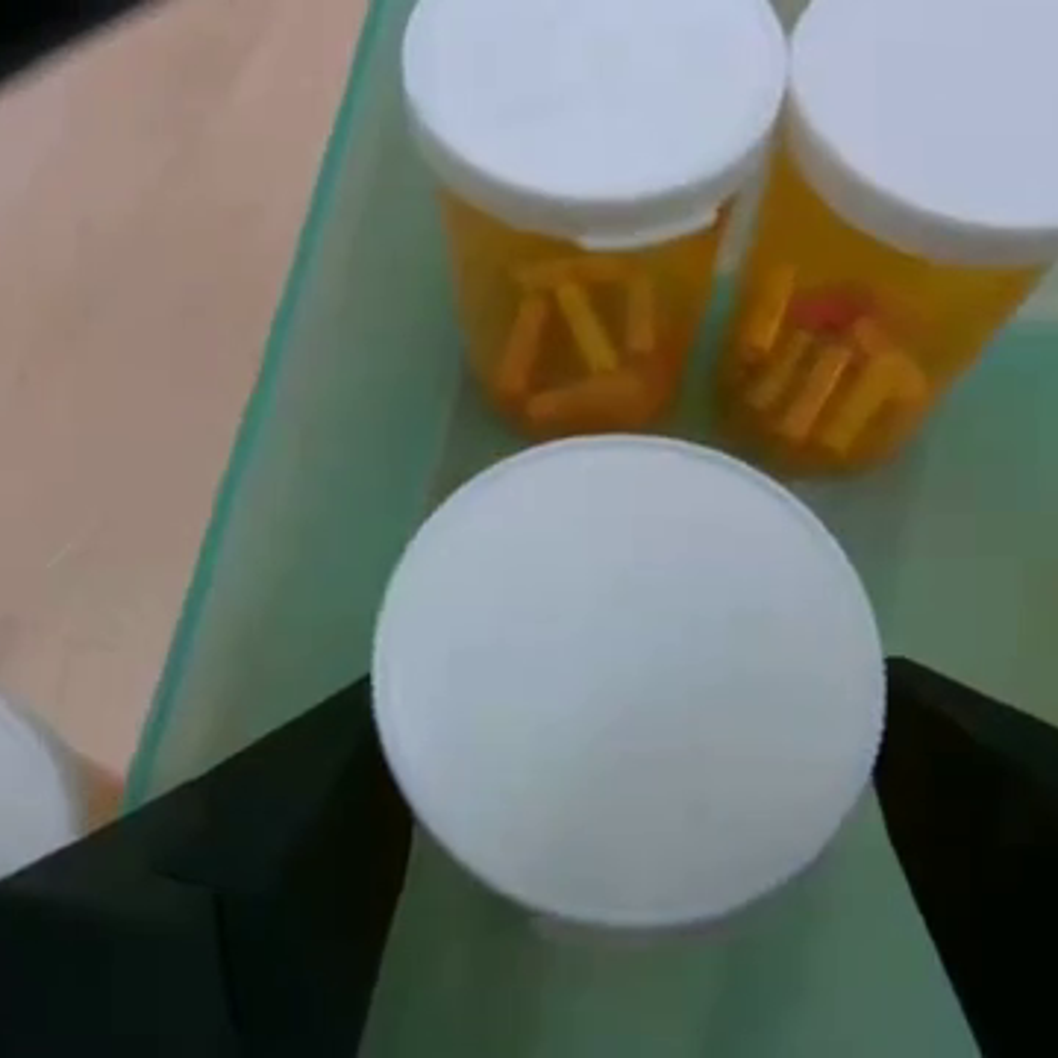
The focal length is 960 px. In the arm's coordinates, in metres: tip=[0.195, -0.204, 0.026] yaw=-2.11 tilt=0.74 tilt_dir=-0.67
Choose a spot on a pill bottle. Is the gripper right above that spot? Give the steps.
Pill bottle: pixel (595, 104)
Going straight down, the gripper lands at: (653, 705)
Gap right in the image ~ -0.009 m
Gap up in the image ~ 0.068 m
Image right, in the arm's axes = (cos(yaw), sin(yaw)) = (cos(-2.11), sin(-2.11)) = (-0.513, -0.858)
Image up, in the arm's axes = (-sin(yaw), cos(yaw)) = (0.858, -0.513)
Move = gap right * image right + gap up * image up = -0.009 * (-0.513, -0.858) + 0.068 * (0.858, -0.513) = (0.063, -0.027) m
Target = tip + move = (0.195, -0.204) + (0.063, -0.027) = (0.258, -0.231) m
Length of the move = sqrt(0.063**2 + (-0.027)**2) = 0.069 m
Lined up (within 0.02 m)? 0.069 >= 0.02, so no
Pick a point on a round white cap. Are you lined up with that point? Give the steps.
Round white cap: pixel (974, 104)
Going straight down, the gripper lands at: (653, 705)
Gap right in the image ~ 0.039 m
Gap up in the image ~ 0.072 m
Image right, in the arm's axes = (cos(yaw), sin(yaw)) = (cos(-2.11), sin(-2.11)) = (-0.513, -0.858)
Image up, in the arm's axes = (-sin(yaw), cos(yaw)) = (0.858, -0.513)
Move = gap right * image right + gap up * image up = 0.039 * (-0.513, -0.858) + 0.072 * (0.858, -0.513) = (0.042, -0.070) m
Target = tip + move = (0.195, -0.204) + (0.042, -0.070) = (0.237, -0.274) m
Length of the move = sqrt(0.042**2 + (-0.070)**2) = 0.082 m
Lined up (within 0.02 m)? 0.082 >= 0.02, so no
